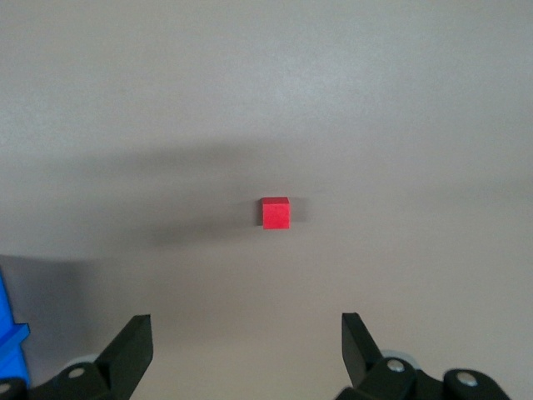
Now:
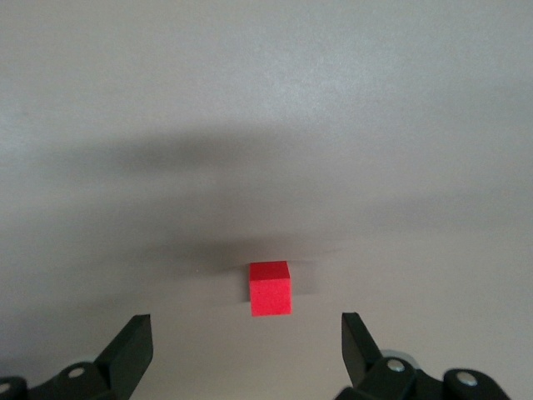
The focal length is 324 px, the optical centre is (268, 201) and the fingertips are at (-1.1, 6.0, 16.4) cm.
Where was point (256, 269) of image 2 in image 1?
[266, 199]
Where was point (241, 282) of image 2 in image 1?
[254, 210]
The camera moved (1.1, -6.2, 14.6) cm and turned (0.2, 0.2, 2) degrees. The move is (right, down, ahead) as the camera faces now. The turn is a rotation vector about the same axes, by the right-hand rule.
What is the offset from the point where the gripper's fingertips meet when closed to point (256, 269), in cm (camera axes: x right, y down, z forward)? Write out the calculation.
In image 1: (266, 199)
Lens distortion: small
Corrected for the turn = (266, 199) rotated by (-0.2, -0.2, -2) degrees = (265, 200)
Disparity in y = 200 - 269 = -69 px
Pixels from centre = 200 - 201 = -1 px
Depth = (focal length * move down - pixels from centre * move ahead) / disparity = (324 * (-6.2) - (-1) * 14.6) / (-69) = (-2008.8 - (-14.6)) / (-69) = -1994.2 / (-69) = 28.9 cm
Right of the camera = (x - centre x) * depth / focal length = (256 - 268) * 28.9 / 324 = -1.1 cm
Down from the camera = (y - centre y) * depth / focal length = (269 - 201) * 28.9 / 324 = 6.1 cm
Offset = (right, down, depth) - fingertips = (-1.1, 6.1, 28.9) - (-1.1, 6.0, 16.4) = (0.0, 0.1, 12.5) cm
Between the fingers? no
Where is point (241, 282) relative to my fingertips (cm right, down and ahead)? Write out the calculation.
In image 1: (254, 210)
Lens distortion: small
Corrected for the turn = (254, 210) rotated by (-0.2, -0.2, -2) degrees = (253, 212)
Disparity in y = 212 - 282 = -70 px
Pixels from centre = 212 - 201 = 11 px
Depth = (focal length * move down - pixels from centre * move ahead) / disparity = (324 * (-6.2) - 11 * 14.6) / (-70) = (-2008.8 - 160.6) / (-70) = -2169.4 / (-70) = 31.0 cm
Right of the camera = (x - centre x) * depth / focal length = (241 - 268) * 31.0 / 324 = -2.6 cm
Down from the camera = (y - centre y) * depth / focal length = (282 - 201) * 31.0 / 324 = 7.8 cm
Offset = (right, down, depth) - fingertips = (-2.6, 7.8, 31.0) - (-1.1, 6.0, 16.4) = (-1.5, 1.8, 14.6) cm
Between the fingers? no
